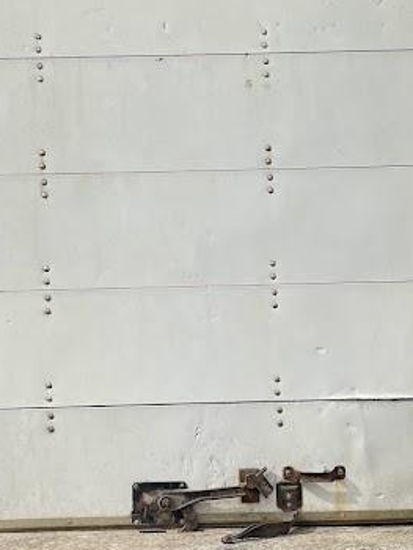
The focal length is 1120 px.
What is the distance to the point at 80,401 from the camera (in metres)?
3.86

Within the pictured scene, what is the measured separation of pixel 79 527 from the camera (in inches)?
152

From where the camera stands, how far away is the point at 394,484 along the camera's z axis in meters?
3.86

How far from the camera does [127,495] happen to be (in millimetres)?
3848

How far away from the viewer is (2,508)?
151 inches

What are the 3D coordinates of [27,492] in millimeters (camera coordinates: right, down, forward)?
(-614, 748, 3842)

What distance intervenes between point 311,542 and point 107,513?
0.72 metres

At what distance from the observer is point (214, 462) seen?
151 inches

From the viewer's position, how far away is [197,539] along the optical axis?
366 centimetres

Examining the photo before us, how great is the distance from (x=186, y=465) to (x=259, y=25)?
155 centimetres

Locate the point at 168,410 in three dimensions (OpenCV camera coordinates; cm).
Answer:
(-13, 47, 385)

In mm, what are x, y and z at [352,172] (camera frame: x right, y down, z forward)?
(510, -357, 3917)

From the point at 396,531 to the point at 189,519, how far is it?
0.70 meters

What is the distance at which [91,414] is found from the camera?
152 inches

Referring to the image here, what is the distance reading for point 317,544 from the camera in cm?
358
